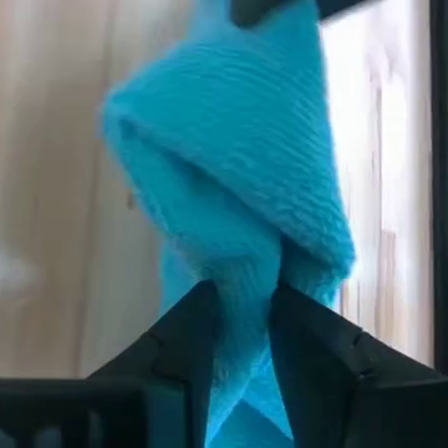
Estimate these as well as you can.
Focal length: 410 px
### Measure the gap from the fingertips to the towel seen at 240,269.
It measures 2.0 cm.

